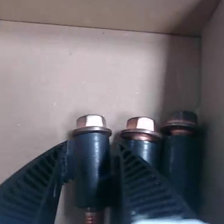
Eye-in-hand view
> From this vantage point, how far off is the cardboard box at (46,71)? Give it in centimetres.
16.1 cm
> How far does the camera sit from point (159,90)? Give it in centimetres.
15.5 cm
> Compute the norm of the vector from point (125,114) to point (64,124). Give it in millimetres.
35 mm
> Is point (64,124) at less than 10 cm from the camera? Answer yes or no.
no
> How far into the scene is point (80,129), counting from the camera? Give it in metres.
0.125 m
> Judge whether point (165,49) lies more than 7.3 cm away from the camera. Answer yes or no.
yes
